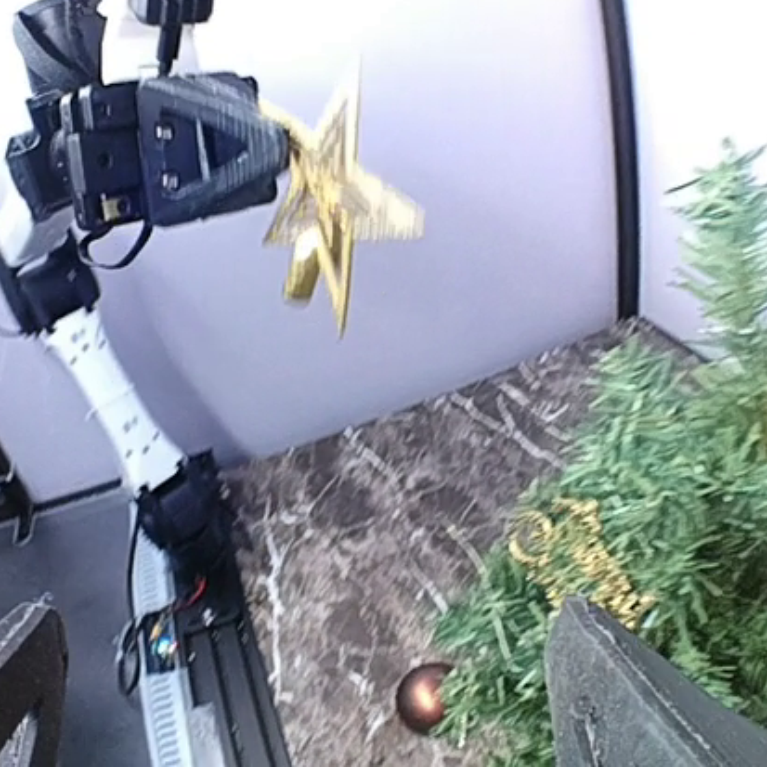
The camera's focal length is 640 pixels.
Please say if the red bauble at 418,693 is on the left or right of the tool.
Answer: right
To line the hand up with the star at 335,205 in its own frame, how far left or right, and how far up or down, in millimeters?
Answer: right by 9; up by 33
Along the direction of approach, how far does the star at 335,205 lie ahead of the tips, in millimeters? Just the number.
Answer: 142
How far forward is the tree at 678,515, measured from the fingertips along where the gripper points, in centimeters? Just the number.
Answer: 7.2
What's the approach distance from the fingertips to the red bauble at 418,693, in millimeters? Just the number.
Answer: 137
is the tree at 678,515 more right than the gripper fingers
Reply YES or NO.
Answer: YES
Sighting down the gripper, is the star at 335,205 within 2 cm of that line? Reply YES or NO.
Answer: NO
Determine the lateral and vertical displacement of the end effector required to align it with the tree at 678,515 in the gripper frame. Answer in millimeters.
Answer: right by 123; down by 47
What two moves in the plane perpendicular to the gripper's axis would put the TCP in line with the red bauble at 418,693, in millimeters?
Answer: right by 66; down by 246
